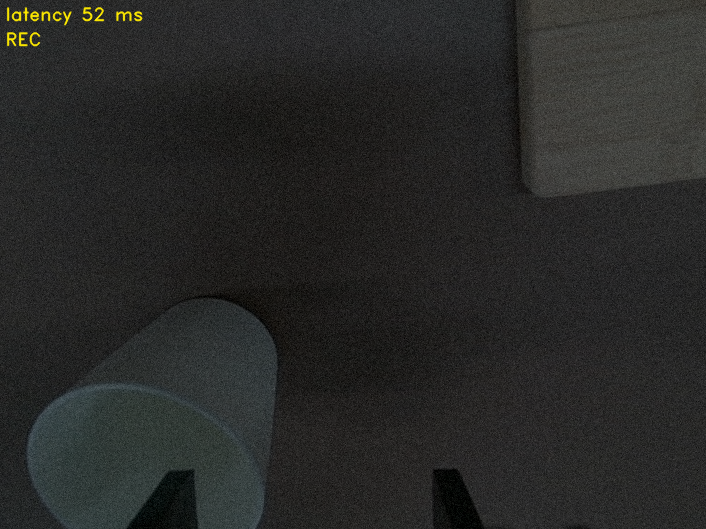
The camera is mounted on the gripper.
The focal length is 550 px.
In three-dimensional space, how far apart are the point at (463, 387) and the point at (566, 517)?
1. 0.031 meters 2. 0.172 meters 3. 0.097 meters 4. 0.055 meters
3. 0.097 meters
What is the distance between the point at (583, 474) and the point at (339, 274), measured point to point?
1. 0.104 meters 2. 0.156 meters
2. 0.156 meters
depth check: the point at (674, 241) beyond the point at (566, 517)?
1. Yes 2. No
2. No
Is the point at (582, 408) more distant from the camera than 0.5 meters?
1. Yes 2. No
2. No
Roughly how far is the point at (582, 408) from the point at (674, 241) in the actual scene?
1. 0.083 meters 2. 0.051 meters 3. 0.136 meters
1. 0.083 meters
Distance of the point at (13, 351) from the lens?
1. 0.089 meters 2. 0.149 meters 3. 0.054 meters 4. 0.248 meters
4. 0.248 meters
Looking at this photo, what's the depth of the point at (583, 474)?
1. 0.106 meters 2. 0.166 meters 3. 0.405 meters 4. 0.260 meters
4. 0.260 meters
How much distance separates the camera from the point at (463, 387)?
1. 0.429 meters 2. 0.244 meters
2. 0.244 meters
